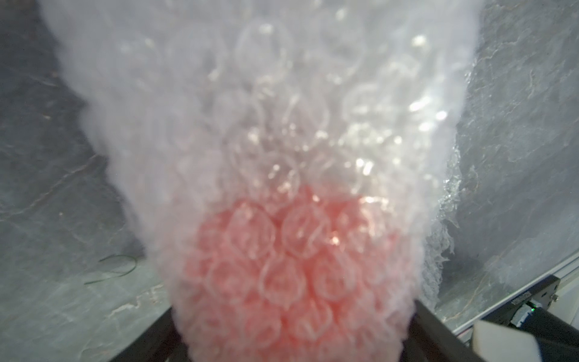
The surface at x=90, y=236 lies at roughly 9.7 cm from the camera.
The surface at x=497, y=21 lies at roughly 14.6 cm from the camera.
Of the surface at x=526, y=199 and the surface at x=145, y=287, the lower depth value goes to the surface at x=145, y=287.
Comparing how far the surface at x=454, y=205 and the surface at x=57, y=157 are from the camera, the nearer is the surface at x=57, y=157.
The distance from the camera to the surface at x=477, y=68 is 15.1 cm.
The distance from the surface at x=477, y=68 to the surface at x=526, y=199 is 18.4 cm.
